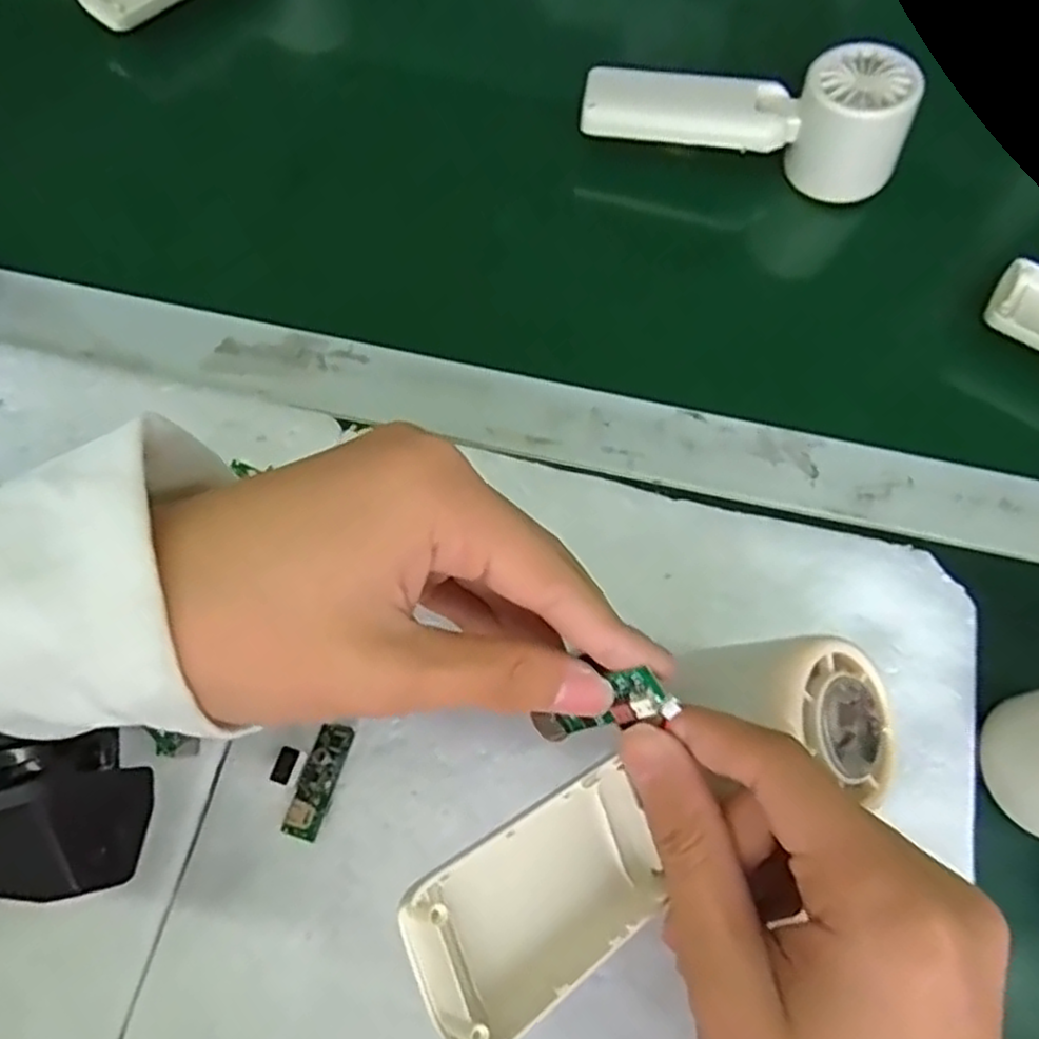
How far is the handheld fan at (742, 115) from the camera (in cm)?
40.7
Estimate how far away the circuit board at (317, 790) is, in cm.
27.2
